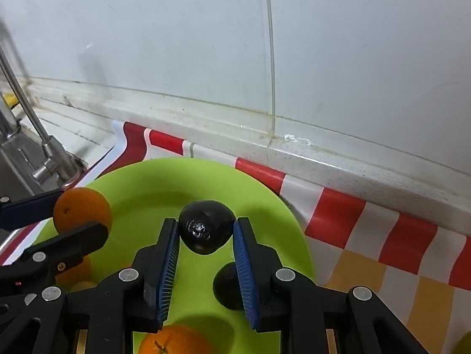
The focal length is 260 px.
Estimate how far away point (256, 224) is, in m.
0.175
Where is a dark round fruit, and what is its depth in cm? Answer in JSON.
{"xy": [205, 222], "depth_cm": 11.1}
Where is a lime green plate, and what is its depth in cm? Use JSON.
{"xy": [149, 192], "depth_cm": 21.7}
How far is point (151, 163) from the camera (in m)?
0.232
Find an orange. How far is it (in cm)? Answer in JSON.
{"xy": [80, 205], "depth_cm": 14.6}
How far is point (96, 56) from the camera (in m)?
0.260
